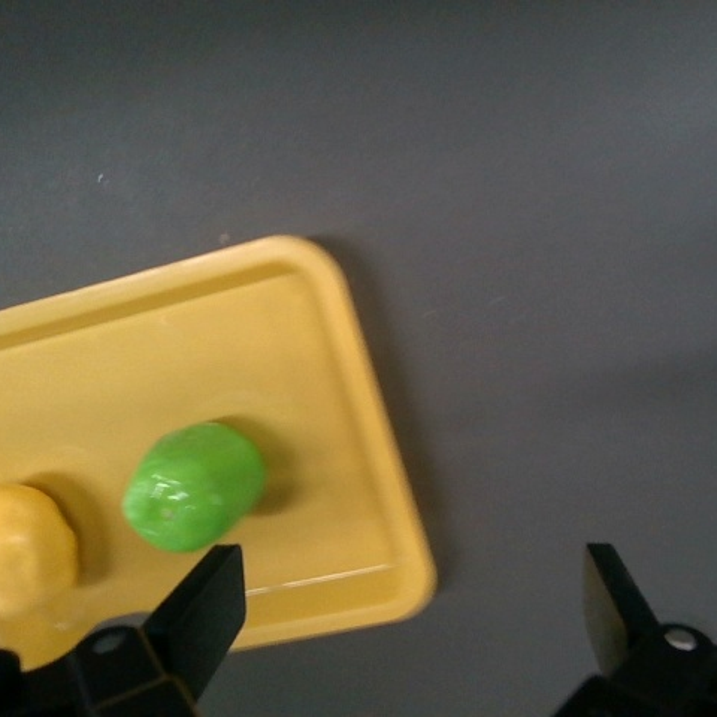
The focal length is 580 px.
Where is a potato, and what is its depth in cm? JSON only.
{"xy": [17, 548], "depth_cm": 35.9}
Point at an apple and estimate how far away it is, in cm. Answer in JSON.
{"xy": [191, 484], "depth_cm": 31.8}
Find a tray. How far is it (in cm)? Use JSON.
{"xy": [280, 320], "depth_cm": 35.8}
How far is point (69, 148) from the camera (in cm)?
33.5
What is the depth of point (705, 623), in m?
0.408
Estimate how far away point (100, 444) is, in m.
0.384
